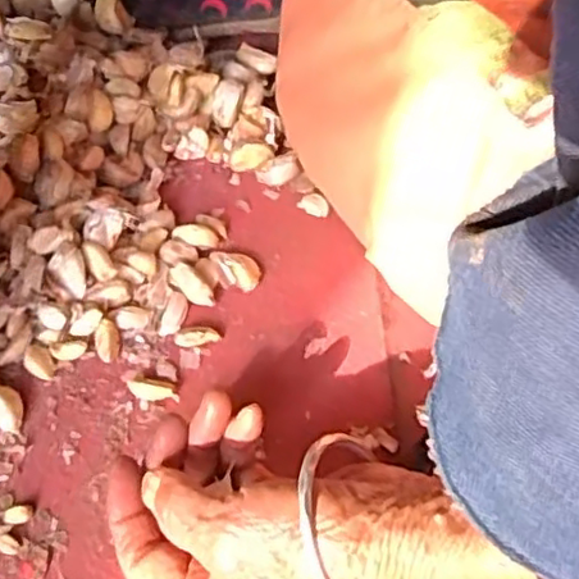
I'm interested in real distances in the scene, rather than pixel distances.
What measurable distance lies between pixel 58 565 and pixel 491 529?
0.233 meters

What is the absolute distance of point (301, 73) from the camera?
1.513 ft

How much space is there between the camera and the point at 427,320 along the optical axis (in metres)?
0.431

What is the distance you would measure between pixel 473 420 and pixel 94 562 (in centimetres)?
23.6

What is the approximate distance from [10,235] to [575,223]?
0.364 m

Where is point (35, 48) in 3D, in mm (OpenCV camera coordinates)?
(-161, -153, 470)

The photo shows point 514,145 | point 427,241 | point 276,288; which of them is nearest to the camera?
point 514,145

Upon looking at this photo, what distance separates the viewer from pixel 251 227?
0.472 m

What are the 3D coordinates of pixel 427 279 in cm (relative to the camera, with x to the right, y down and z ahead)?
(6.9, -0.6, 41.8)

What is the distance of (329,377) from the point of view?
41.8 centimetres

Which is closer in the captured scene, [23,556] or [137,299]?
[23,556]

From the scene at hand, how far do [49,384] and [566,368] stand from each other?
0.316 meters

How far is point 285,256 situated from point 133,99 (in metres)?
0.143

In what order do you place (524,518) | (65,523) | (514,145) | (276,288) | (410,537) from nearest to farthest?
(524,518)
(410,537)
(514,145)
(65,523)
(276,288)

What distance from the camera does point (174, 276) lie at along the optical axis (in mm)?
436

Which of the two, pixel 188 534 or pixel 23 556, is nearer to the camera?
pixel 188 534

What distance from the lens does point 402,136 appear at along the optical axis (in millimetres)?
378

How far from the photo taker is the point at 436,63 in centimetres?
35.1

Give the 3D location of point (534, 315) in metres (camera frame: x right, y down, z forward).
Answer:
(0.041, 0.004, 0.143)

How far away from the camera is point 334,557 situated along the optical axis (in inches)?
10.58

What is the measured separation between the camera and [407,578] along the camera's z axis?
0.870ft

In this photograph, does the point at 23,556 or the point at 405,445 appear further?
the point at 405,445

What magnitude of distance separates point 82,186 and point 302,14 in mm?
160
